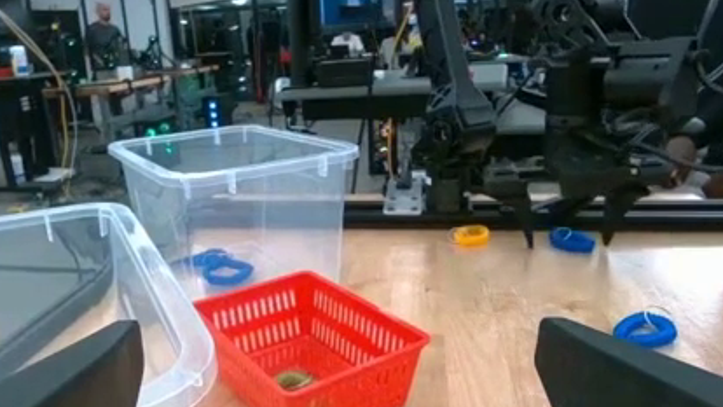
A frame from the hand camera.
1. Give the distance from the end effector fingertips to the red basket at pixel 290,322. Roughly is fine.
That's about 35 cm.
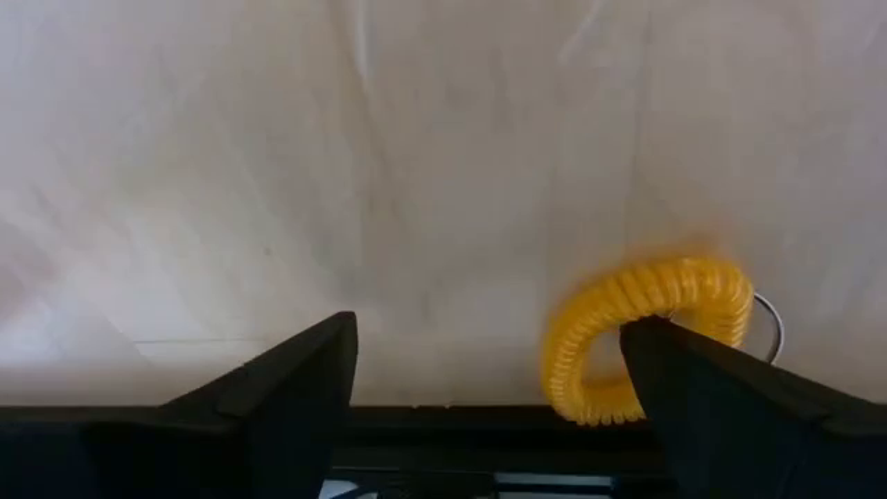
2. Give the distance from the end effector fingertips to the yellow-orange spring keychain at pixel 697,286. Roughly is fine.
That's about 5 cm.
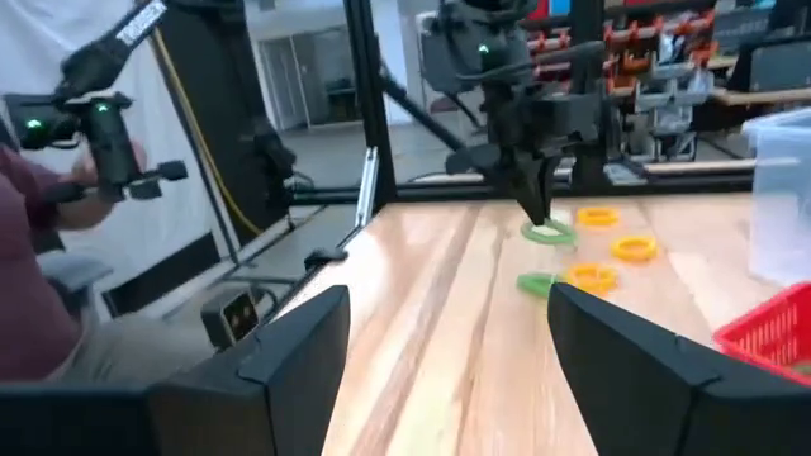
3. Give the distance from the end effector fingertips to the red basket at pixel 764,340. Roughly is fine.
That's about 30 cm.
